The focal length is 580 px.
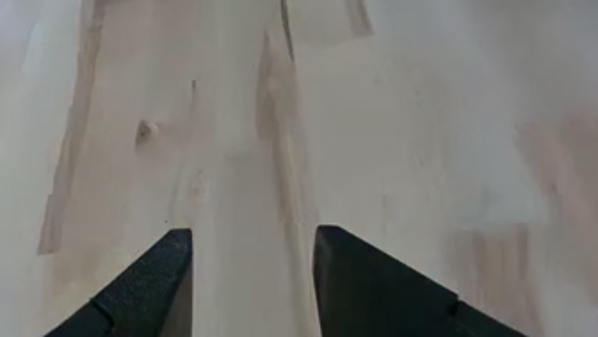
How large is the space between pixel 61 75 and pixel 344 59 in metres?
0.174

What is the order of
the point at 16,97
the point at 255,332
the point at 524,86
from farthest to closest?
the point at 16,97 > the point at 524,86 > the point at 255,332

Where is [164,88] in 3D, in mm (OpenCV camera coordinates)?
(-77, -45, 319)

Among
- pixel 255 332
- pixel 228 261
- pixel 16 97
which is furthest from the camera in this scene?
pixel 16 97

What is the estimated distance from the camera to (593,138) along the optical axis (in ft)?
0.849

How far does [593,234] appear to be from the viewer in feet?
0.762

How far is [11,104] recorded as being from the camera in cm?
33.2

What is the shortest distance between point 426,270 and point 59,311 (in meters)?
0.153

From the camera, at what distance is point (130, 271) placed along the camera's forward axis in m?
0.083

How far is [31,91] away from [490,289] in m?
0.275

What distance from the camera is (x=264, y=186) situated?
0.873ft

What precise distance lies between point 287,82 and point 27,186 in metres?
0.148

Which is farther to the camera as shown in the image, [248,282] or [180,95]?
[180,95]

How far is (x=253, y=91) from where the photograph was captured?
0.306 metres

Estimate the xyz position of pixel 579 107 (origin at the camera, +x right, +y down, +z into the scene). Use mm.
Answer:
(118, -26, 269)

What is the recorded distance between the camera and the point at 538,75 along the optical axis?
0.932ft

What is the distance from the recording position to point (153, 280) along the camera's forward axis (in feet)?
0.262

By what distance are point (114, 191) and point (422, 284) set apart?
221mm

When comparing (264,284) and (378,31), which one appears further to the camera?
(378,31)

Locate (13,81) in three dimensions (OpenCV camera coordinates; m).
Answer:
(-0.184, -0.056, 0.345)

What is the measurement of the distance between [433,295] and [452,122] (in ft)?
0.664

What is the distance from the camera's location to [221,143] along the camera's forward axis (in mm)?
287

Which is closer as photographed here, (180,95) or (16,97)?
(180,95)
